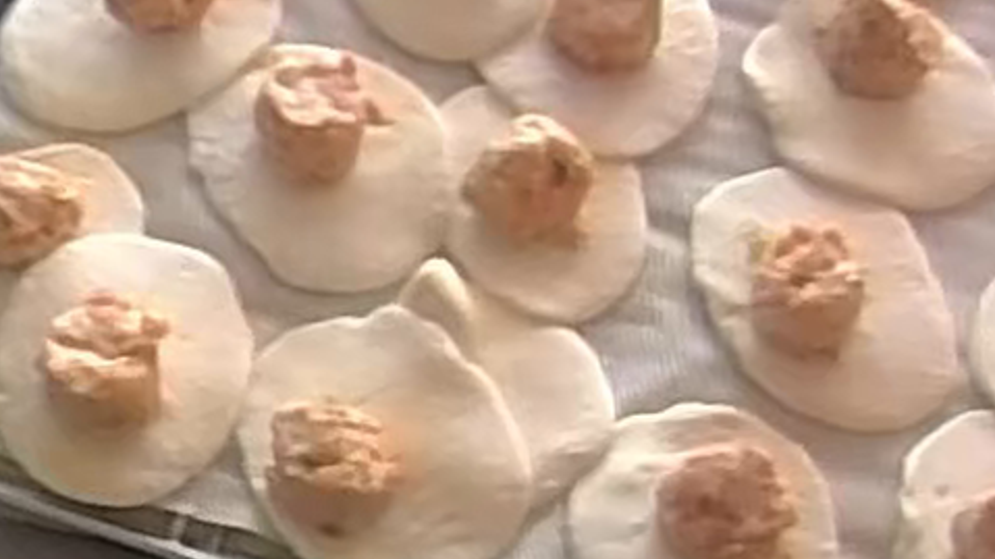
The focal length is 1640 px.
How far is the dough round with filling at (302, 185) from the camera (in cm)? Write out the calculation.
Opposite edges: (188, 165), (449, 165)
Real size: about 9.5 cm
Size in pixels = 449 - 188 = 261 px
Distance from the camera = focal length * real size / size in pixels = 1640 * 9.5 / 261 = 59.7 cm
